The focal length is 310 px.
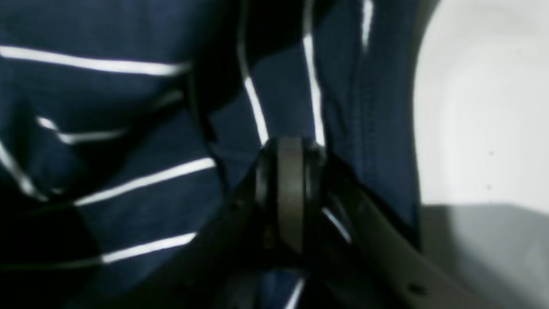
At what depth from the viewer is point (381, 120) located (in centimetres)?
12.4

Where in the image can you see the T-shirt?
(100, 107)

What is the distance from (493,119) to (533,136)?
17 mm

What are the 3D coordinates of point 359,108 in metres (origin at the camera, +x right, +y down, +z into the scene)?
(0.034, -0.018, 0.124)

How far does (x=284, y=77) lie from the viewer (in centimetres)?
13.5

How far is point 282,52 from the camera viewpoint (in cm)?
13.6

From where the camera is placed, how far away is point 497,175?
0.410 ft

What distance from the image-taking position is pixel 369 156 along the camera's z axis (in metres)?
0.123

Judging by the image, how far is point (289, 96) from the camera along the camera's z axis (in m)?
0.134

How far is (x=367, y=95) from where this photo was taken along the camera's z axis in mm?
125

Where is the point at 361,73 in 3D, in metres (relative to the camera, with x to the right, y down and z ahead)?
(0.035, -0.032, 0.126)

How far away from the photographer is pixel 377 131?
0.405 feet
